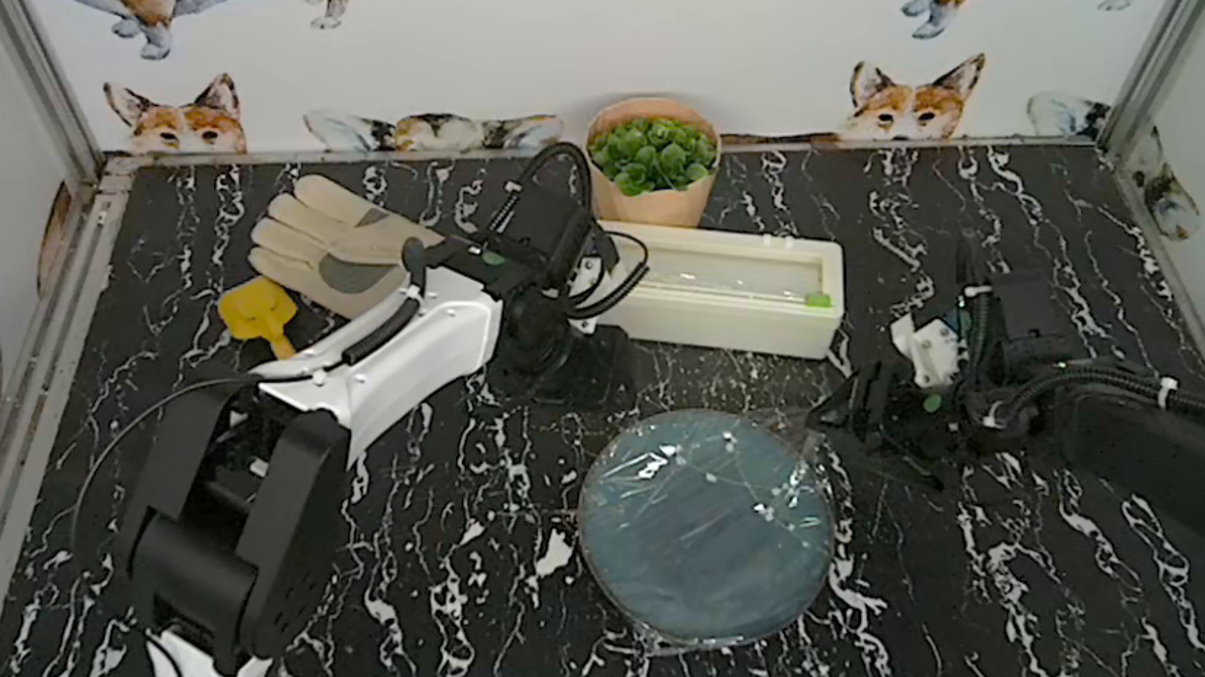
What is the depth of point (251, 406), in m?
0.556
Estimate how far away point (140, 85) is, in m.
1.204
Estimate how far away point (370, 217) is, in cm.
116.7
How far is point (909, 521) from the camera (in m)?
0.952
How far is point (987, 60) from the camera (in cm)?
120.7
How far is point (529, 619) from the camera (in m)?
0.902
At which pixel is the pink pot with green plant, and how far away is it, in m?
(652, 160), 1.034 m
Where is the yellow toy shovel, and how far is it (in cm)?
(257, 309), 108.8 cm
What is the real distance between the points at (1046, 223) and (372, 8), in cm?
75.9
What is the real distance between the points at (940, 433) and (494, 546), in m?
0.383
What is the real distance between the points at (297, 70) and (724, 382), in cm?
57.3
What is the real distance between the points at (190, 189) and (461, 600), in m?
0.578
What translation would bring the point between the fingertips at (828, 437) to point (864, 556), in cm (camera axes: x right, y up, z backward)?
3.0, -10.1, 0.6
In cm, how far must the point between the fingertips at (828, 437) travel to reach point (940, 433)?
13.4
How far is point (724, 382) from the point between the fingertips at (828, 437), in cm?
13.8
